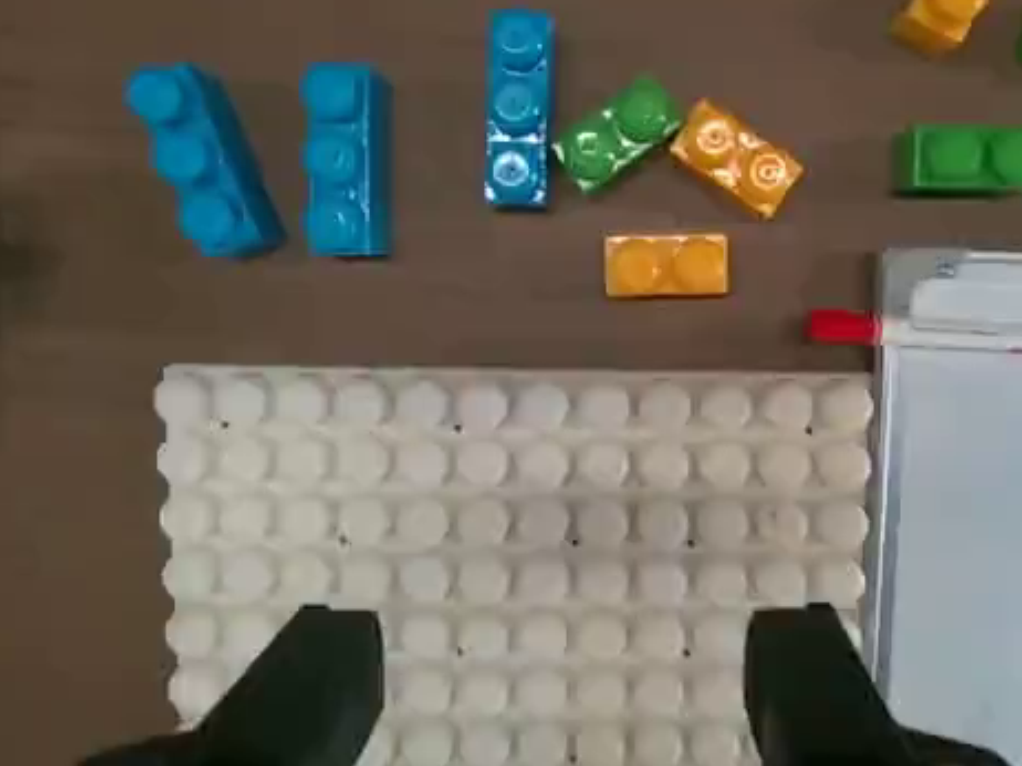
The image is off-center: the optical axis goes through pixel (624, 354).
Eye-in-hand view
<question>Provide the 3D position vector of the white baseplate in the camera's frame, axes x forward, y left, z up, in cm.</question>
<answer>(45.1, 3.3, -9.7)</answer>
